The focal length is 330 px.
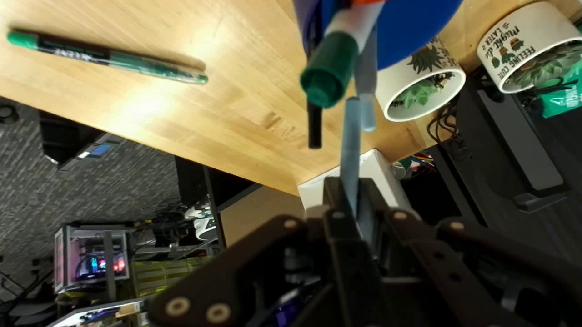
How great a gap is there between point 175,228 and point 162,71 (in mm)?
3427

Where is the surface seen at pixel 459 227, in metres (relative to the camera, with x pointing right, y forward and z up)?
(0.059, 0.117, -0.022)

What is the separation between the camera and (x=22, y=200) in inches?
92.91

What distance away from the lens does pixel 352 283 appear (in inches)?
3.28

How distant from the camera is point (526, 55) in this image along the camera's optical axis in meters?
0.314

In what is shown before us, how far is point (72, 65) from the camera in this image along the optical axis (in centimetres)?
25.0

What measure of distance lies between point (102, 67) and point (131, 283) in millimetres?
3339

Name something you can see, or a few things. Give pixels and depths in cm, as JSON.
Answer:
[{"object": "green pen", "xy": [109, 59], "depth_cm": 24.2}]

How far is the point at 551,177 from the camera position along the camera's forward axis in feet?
1.152

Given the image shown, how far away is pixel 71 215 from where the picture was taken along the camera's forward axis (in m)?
2.792

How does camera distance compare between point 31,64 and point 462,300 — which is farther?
point 31,64

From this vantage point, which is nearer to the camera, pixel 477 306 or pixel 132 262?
pixel 477 306

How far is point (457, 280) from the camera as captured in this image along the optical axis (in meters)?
0.085

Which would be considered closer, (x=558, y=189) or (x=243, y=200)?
(x=558, y=189)

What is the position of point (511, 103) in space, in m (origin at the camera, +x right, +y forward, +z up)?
(0.255, 0.386, 0.069)

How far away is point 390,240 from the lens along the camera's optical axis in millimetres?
122

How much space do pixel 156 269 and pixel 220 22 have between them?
3.638 metres

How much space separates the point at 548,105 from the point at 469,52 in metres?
0.281
